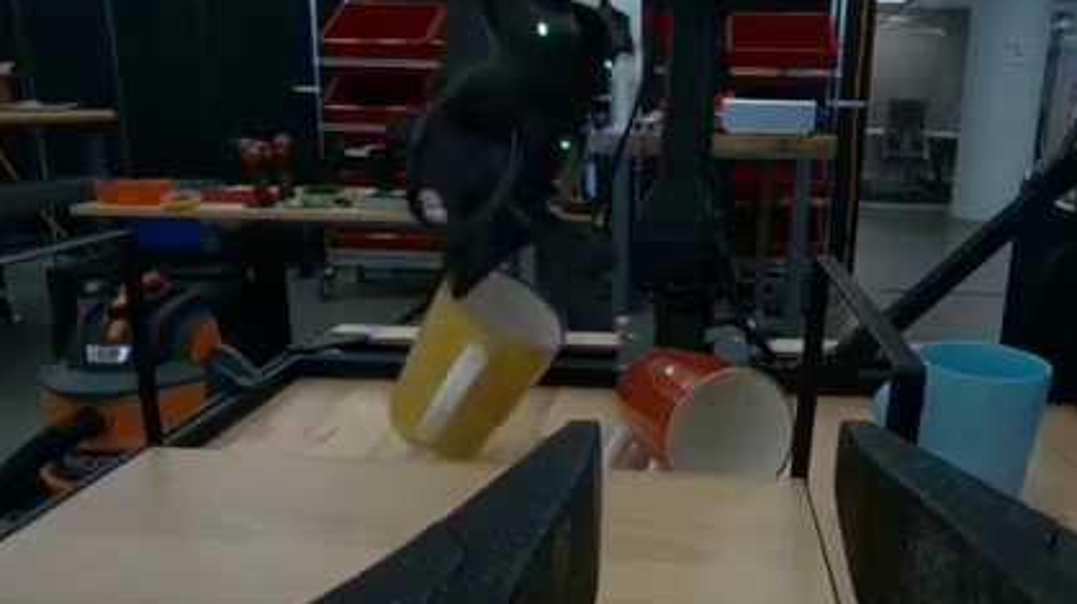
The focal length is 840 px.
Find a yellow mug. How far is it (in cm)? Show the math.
Pixel: (489, 335)
Edge pixels: (416, 337), (524, 391)
Size in pixels = √((524 − 416)² + (391 − 337)²) = 121 px
Real size ≈ 8.5 cm
Depth = focal length × real size / size in pixels = 840 × 8.5 / 121 = 59.0 cm
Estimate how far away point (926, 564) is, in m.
0.080
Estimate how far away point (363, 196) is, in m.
3.349
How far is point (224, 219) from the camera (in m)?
3.092
